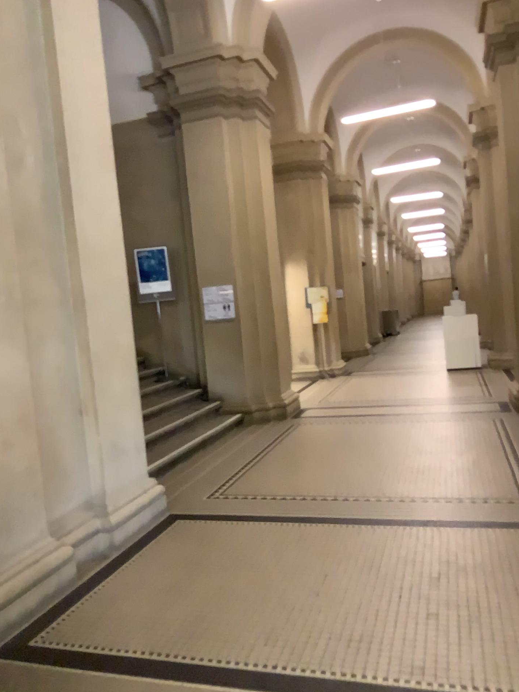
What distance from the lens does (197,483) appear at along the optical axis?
4.83 meters

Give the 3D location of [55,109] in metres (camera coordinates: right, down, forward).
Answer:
(-1.27, -1.48, 3.60)

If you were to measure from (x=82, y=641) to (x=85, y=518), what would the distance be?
1.00 meters

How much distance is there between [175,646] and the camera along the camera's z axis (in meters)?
2.55

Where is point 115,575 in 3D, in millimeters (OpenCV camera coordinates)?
(-824, 1316, 3309)

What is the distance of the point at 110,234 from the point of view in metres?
3.96

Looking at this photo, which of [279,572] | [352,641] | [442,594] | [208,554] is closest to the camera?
[352,641]

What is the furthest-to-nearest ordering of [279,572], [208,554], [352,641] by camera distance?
[208,554]
[279,572]
[352,641]

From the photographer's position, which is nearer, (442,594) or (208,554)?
(442,594)

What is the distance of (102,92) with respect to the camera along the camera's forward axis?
399 centimetres

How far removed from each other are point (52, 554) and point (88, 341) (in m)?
1.32

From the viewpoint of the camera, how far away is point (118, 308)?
13.1 feet

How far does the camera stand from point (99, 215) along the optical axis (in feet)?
12.8

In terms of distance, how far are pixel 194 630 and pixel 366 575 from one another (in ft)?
3.09

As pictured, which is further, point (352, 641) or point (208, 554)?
point (208, 554)

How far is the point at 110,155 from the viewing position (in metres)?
4.05

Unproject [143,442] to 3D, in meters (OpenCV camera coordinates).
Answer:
(-0.86, 0.71, 4.27)

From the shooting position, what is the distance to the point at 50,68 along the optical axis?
3574 millimetres

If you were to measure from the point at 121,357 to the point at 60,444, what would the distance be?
0.77m

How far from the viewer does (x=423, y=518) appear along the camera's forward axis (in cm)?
374

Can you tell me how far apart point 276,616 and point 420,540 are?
3.71 feet

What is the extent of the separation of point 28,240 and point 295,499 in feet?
8.39
